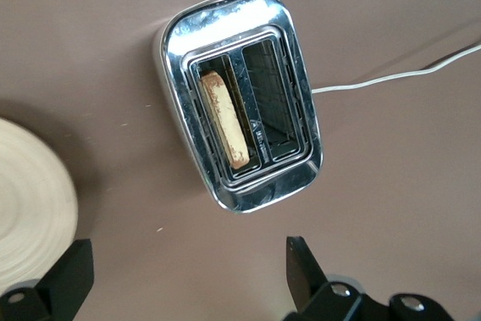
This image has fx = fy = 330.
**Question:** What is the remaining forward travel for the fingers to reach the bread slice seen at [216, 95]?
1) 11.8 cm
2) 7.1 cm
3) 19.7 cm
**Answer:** 3)

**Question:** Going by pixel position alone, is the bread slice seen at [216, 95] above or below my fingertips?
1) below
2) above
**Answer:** 2)

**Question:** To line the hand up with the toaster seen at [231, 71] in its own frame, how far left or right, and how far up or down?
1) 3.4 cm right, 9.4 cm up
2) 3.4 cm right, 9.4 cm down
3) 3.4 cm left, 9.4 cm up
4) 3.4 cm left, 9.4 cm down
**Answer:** 1)

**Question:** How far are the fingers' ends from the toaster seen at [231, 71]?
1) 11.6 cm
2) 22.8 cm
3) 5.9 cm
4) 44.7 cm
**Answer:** 2)

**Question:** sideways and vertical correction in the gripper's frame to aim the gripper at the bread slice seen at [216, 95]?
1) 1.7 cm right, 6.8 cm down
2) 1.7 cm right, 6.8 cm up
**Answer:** 2)

